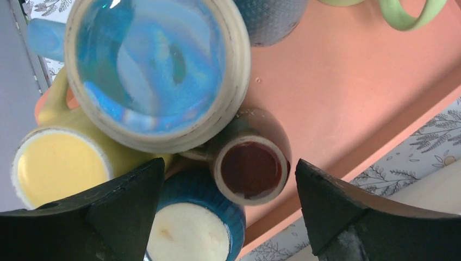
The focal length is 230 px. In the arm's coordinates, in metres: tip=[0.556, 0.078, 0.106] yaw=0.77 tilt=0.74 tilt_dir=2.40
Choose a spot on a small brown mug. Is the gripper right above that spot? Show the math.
Small brown mug: at (250, 170)
Spot straight below the gripper: (228, 162)
Error right in the image ≈ 0.015 m
Error up in the image ≈ 0.000 m
Image right, in the arm's axes = (cos(yaw), sin(yaw)) = (cos(0.77), sin(0.77)) = (0.718, 0.696)
Image up, in the arm's axes = (-sin(yaw), cos(yaw)) = (-0.696, 0.718)
Move = error right × image right + error up × image up = 0.015 × (0.718, 0.696) + 0.000 × (-0.696, 0.718) = (0.011, 0.010) m
Target = tip + move = (0.556, 0.078) + (0.011, 0.010) = (0.567, 0.088) m
Length of the move = √(0.011² + 0.010²) = 0.015 m
Lined up (within 0.02 m)? 0.015 < 0.02, so yes
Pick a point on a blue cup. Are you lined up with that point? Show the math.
Blue cup: at (191, 234)
Spot straight below the gripper: (228, 162)
Error right in the image ≈ -0.027 m
Error up in the image ≈ -0.056 m
Image right, in the arm's axes = (cos(yaw), sin(yaw)) = (cos(0.77), sin(0.77)) = (0.718, 0.696)
Image up, in the arm's axes = (-sin(yaw), cos(yaw)) = (-0.696, 0.718)
Move = error right × image right + error up × image up = -0.027 × (0.718, 0.696) + (-0.056) × (-0.696, 0.718) = (0.020, -0.059) m
Target = tip + move = (0.556, 0.078) + (0.020, -0.059) = (0.576, 0.019) m
Length of the move = √(0.020² + (-0.059)²) = 0.062 m
Lined up (within 0.02 m)? 0.062 ≥ 0.02, so no
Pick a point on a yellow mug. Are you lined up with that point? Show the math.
Yellow mug: at (60, 169)
Spot straight below the gripper: (228, 162)
Error right in the image ≈ -0.086 m
Error up in the image ≈ 0.003 m
Image right, in the arm's axes = (cos(yaw), sin(yaw)) = (cos(0.77), sin(0.77)) = (0.718, 0.696)
Image up, in the arm's axes = (-sin(yaw), cos(yaw)) = (-0.696, 0.718)
Move = error right × image right + error up × image up = -0.086 × (0.718, 0.696) + 0.003 × (-0.696, 0.718) = (-0.064, -0.058) m
Target = tip + move = (0.556, 0.078) + (-0.064, -0.058) = (0.492, 0.020) m
Length of the move = √((-0.064)² + (-0.058)²) = 0.086 m
Lined up (within 0.02 m)? 0.086 ≥ 0.02, so no
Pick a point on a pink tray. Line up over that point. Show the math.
Pink tray: at (348, 98)
Spot straight below the gripper: (228, 162)
Error right in the image ≈ 0.101 m
Error up in the image ≈ 0.041 m
Image right, in the arm's axes = (cos(yaw), sin(yaw)) = (cos(0.77), sin(0.77)) = (0.718, 0.696)
Image up, in the arm's axes = (-sin(yaw), cos(yaw)) = (-0.696, 0.718)
Move = error right × image right + error up × image up = 0.101 × (0.718, 0.696) + 0.041 × (-0.696, 0.718) = (0.044, 0.100) m
Target = tip + move = (0.556, 0.078) + (0.044, 0.100) = (0.600, 0.178) m
Length of the move = √(0.044² + 0.100²) = 0.109 m
Lined up before moving (within 0.02 m)? 0.109 ≥ 0.02, so no
